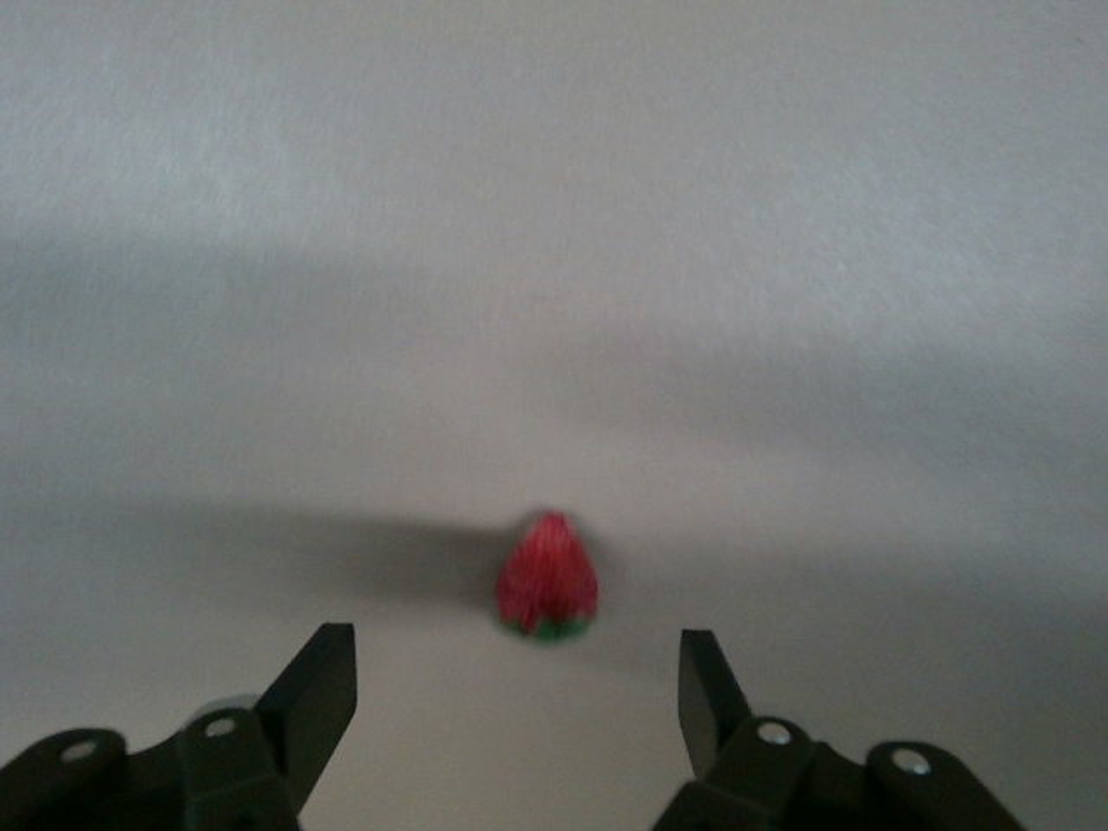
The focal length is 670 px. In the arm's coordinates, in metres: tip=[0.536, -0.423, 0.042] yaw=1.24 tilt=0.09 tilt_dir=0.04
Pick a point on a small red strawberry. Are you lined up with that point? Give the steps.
Small red strawberry: pixel (547, 580)
Going straight down, the gripper lands at: (521, 598)
Error right in the image ≈ 0.008 m
Error up in the image ≈ 0.006 m
Image right, in the arm's axes = (cos(yaw), sin(yaw)) = (cos(1.24), sin(1.24)) = (0.325, 0.946)
Image up, in the arm's axes = (-sin(yaw), cos(yaw)) = (-0.946, 0.325)
Move = error right × image right + error up × image up = 0.008 × (0.325, 0.946) + 0.006 × (-0.946, 0.325) = (-0.003, 0.010) m
Target = tip + move = (0.536, -0.423) + (-0.003, 0.010) = (0.533, -0.413) m
Length of the move = √((-0.003)² + 0.010²) = 0.010 m
Lined up (within 0.02 m)? 0.010 < 0.02, so yes
